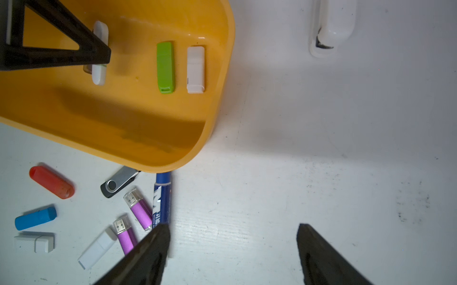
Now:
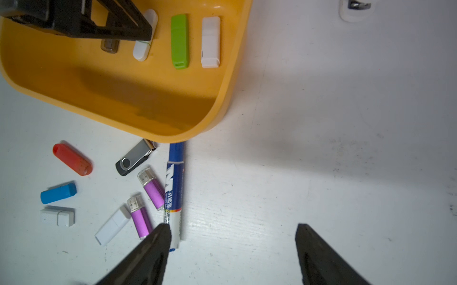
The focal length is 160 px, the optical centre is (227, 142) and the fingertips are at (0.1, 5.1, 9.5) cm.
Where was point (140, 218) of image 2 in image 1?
[127, 239]
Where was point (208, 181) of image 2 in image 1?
[195, 200]
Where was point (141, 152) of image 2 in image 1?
[127, 174]
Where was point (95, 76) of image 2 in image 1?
[77, 97]
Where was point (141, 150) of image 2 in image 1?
[127, 172]
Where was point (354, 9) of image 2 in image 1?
[320, 47]
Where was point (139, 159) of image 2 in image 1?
[126, 180]
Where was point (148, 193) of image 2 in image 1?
[135, 214]
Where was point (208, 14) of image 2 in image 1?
[193, 43]
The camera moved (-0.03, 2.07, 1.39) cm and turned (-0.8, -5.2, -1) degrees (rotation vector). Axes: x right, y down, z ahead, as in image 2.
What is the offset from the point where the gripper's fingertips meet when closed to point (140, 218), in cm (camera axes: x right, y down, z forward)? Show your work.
Match in image 1: (127, 239)
Lens distortion: small, but non-square pixels can throw off triangulation
Depth ≈ 19.5 cm
Right of the camera ≈ -10.7 cm
Down from the camera ≈ 8.6 cm
Offset = (right, down, depth) - fingertips = (-10.7, 8.6, 19.5) - (0.1, 5.1, 9.5) = (-10.8, 3.5, 10.0) cm
Between the fingers? no
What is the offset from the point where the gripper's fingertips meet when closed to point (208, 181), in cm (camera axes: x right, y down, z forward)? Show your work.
Match in image 1: (195, 200)
Lens distortion: small, but non-square pixels can throw off triangulation
Depth ≈ 18.6 cm
Right of the camera ≈ -2.2 cm
Down from the camera ≈ 4.3 cm
Offset = (right, down, depth) - fingertips = (-2.2, 4.3, 18.6) - (0.1, 5.1, 9.5) = (-2.3, -0.8, 9.1) cm
Between the fingers? no
